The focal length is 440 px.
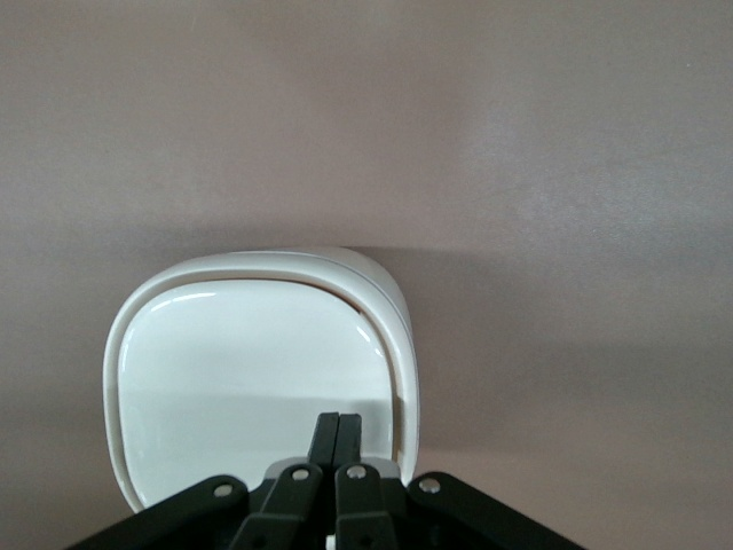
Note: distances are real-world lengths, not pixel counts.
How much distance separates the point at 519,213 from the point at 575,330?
8.7 centimetres

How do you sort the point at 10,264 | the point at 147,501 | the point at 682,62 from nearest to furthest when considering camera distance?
the point at 147,501
the point at 682,62
the point at 10,264

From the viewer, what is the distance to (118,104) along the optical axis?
0.309 meters

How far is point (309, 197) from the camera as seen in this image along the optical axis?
30.2cm

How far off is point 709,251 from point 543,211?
4.23 inches

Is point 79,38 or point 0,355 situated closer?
point 79,38

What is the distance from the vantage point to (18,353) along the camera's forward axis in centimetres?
34.1

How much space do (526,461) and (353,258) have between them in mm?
190

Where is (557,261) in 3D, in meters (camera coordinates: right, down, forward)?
(0.122, -0.009, 0.290)

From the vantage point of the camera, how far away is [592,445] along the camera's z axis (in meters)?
0.302

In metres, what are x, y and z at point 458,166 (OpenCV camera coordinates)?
(0.057, -0.072, 0.289)

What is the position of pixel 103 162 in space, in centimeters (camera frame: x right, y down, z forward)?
(-19.3, -8.2, 31.5)

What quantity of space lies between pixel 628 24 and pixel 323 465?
12.07 inches

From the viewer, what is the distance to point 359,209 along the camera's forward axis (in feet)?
0.983

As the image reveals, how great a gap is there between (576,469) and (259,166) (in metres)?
0.304

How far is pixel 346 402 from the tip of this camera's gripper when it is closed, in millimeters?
19

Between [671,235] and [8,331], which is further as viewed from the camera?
[8,331]

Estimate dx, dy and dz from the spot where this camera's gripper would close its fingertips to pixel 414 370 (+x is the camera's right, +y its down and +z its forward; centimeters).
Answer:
(2.7, -1.5, 2.1)

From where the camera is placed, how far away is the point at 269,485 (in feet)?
0.354

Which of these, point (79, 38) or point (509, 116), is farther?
point (79, 38)

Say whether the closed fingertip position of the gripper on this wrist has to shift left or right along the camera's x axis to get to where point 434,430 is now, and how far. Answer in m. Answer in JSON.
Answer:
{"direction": "right", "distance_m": 0.054}

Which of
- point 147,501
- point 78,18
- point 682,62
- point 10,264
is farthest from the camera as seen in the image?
point 10,264

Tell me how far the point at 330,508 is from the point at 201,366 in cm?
8.7

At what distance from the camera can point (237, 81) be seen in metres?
0.298

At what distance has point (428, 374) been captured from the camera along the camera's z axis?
0.308 metres

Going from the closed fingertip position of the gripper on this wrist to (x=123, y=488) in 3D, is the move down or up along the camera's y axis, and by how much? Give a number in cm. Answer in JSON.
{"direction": "down", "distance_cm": 3.6}

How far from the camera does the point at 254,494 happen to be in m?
0.107
